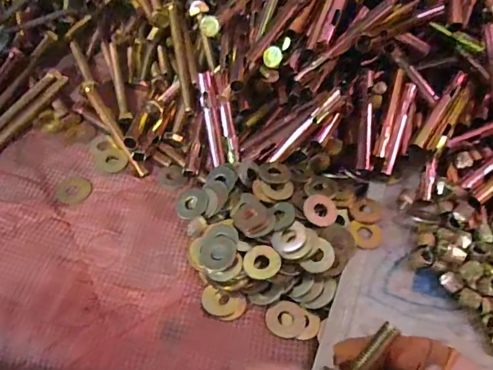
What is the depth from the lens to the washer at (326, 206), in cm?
29.1
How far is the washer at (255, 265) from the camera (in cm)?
27.1
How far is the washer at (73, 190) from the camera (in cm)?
30.9
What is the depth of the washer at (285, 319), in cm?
25.9
